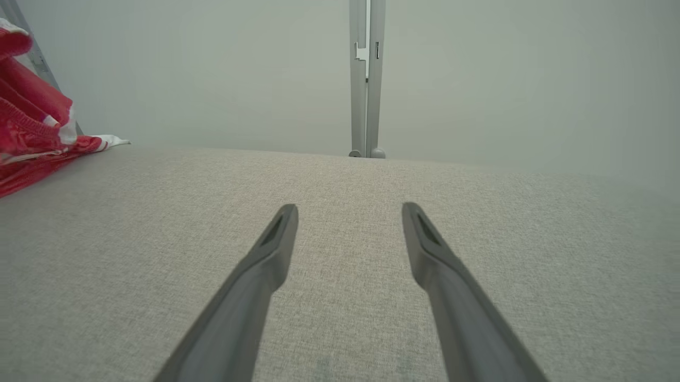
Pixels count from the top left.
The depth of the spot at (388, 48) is 59.3 centimeters.
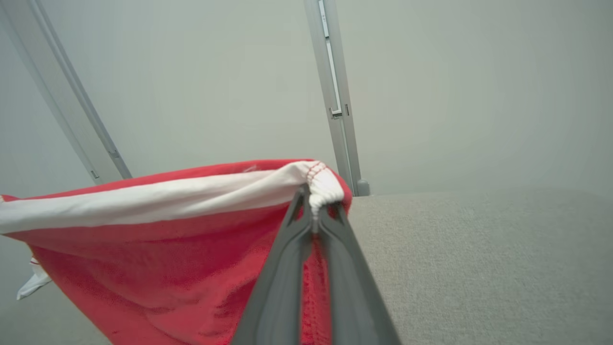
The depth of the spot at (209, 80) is 77.4 centimeters.
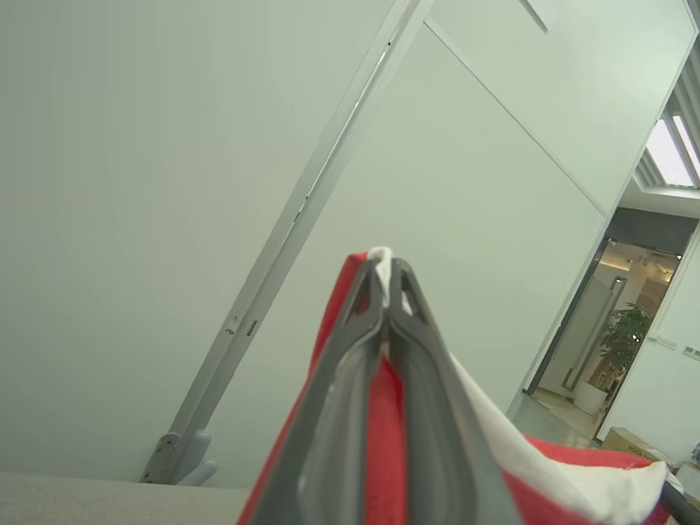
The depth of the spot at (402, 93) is 75.7 centimeters.
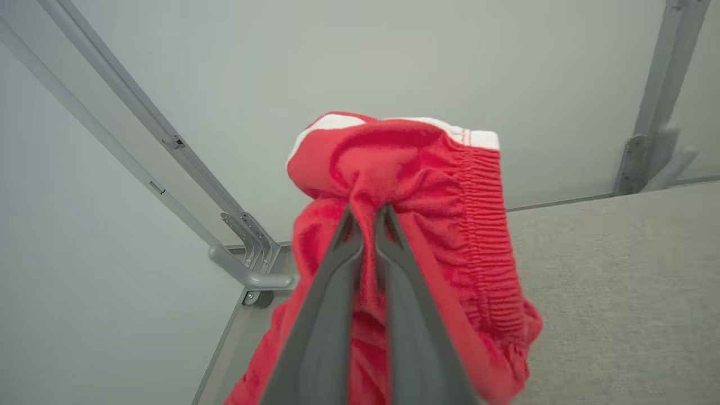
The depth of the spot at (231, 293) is 75.6 centimeters.
